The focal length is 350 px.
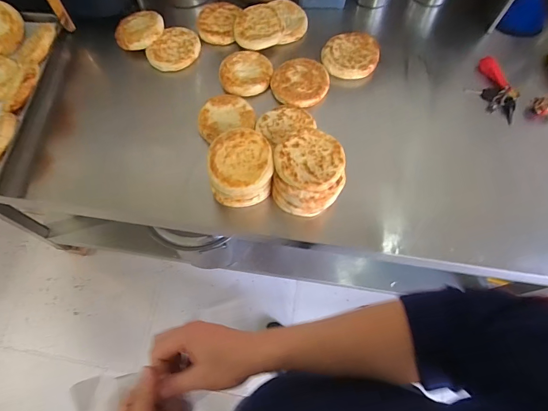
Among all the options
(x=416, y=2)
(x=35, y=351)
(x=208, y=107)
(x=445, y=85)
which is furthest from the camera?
(x=35, y=351)

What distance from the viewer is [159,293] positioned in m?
1.52

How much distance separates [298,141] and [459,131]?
0.48 metres

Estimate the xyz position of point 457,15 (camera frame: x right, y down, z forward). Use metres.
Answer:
(0.460, -0.477, 0.966)

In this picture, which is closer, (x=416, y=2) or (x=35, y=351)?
(x=416, y=2)

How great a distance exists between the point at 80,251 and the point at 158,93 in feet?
2.86

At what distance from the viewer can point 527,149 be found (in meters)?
0.89

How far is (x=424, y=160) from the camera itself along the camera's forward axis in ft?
3.32

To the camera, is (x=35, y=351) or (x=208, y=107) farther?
(x=35, y=351)

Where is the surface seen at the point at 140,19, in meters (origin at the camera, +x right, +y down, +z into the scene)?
(-0.342, -0.471, 0.903)

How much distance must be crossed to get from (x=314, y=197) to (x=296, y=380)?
330 mm

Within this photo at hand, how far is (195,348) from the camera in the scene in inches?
14.95

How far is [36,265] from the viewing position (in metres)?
1.57

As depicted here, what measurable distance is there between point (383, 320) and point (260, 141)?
0.41 meters

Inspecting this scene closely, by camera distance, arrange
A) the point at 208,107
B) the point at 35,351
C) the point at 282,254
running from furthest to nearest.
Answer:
the point at 35,351 > the point at 282,254 > the point at 208,107

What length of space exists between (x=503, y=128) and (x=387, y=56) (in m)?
0.31

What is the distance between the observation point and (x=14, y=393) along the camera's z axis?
1.47 m

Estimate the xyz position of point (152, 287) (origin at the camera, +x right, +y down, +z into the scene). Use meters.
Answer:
(-0.542, 0.367, 1.514)

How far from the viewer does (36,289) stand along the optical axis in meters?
1.54

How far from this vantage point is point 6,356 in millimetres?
1484

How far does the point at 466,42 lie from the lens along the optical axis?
96.6 cm

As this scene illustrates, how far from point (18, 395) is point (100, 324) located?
0.52m

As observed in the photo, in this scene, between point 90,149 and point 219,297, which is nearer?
point 90,149
